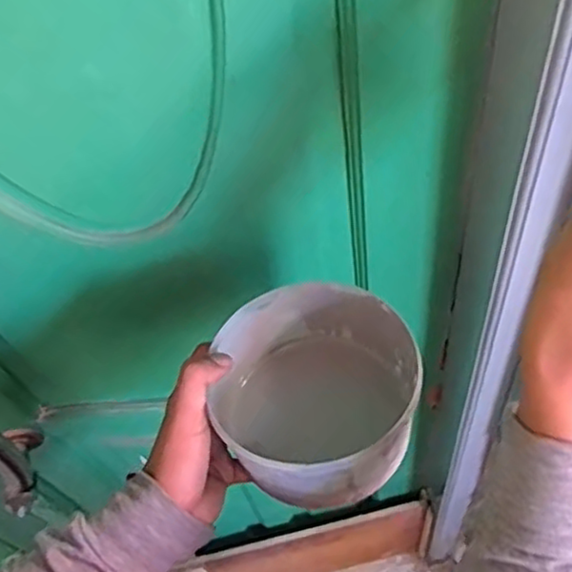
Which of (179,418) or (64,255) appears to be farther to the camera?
(64,255)

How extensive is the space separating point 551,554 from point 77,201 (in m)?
0.38

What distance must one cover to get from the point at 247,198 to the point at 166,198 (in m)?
0.06

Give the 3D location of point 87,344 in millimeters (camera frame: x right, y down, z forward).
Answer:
(-189, 57, 682)

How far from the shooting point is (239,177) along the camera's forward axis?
1.696 ft

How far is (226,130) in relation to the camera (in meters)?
0.48

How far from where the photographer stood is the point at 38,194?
1.607 ft

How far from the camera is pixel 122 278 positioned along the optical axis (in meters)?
0.59

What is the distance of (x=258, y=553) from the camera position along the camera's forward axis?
3.754 ft

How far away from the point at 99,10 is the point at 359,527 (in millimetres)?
991

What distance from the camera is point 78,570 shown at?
422 mm

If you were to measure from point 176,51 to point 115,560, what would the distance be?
307 mm

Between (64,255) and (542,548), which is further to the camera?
(64,255)

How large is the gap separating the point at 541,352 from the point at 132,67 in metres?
0.28

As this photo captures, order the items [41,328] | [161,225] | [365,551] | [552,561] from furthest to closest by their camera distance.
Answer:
[365,551] → [41,328] → [161,225] → [552,561]

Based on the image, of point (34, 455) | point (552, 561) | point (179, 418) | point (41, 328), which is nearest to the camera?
point (552, 561)

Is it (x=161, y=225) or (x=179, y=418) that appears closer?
(x=179, y=418)

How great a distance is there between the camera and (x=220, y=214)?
54.3 cm

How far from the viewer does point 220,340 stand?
478 millimetres

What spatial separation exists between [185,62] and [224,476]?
28.0 cm

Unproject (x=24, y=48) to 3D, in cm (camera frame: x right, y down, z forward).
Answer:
(-14.1, -12.8, 40.3)

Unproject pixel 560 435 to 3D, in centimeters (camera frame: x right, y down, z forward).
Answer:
(12.5, 6.8, 30.4)

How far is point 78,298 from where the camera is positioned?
1.967ft
